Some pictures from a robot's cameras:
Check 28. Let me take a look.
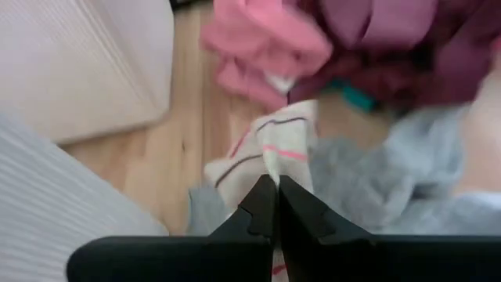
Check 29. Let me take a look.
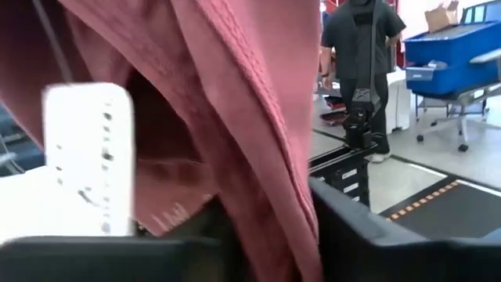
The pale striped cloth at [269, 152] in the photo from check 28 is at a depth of 11.8 cm.
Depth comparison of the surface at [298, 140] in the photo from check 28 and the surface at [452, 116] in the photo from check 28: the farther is the surface at [452, 116] in the photo from check 28.
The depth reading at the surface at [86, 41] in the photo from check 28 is 21.3 cm.
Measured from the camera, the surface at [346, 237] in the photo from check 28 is 5.6 cm away.
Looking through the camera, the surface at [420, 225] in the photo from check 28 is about 16.3 cm away.
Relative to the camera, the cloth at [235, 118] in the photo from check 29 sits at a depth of 6.6 cm.
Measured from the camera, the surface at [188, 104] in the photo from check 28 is 32.5 cm away.
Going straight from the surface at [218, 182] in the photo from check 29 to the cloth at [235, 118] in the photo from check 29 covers 2.0 cm.
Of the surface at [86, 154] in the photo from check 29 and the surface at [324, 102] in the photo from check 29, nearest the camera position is the surface at [86, 154] in the photo from check 29.
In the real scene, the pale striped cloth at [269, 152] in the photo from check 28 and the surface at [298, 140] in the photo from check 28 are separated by 1.6 cm, point to point.
